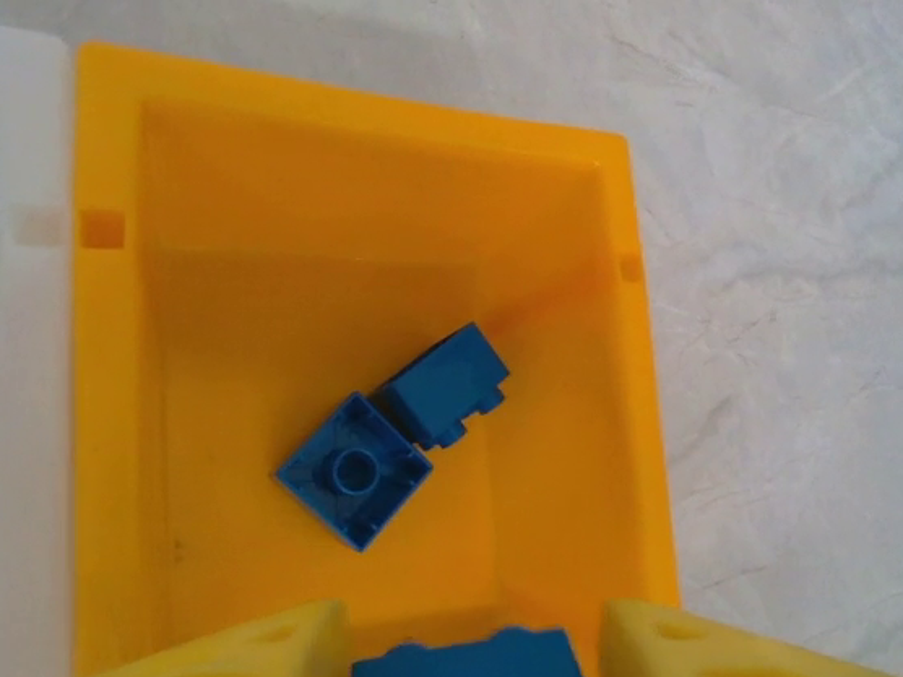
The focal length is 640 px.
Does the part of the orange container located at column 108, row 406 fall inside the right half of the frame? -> no
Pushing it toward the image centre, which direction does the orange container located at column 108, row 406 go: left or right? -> right
